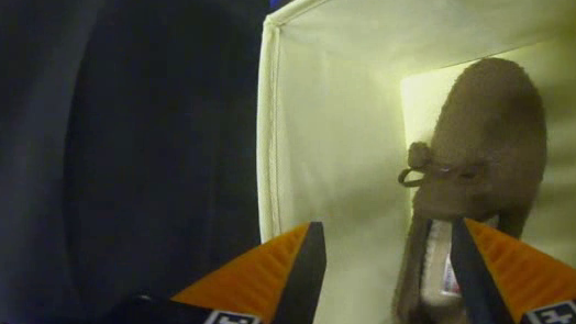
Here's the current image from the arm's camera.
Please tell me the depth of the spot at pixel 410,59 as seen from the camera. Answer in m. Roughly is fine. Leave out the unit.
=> 0.27
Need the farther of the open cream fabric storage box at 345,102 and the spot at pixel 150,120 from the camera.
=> spot at pixel 150,120
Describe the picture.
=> A gripper with orange and black fingers is over an open cream fabric box holding a brown shoe, with a dark area to the left.
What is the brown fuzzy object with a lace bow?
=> It is a brown shoe, like a moccasin or slipper.
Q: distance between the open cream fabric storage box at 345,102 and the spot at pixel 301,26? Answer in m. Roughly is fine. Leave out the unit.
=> 0.08
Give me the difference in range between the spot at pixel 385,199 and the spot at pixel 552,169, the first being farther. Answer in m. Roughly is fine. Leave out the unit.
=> 0.08
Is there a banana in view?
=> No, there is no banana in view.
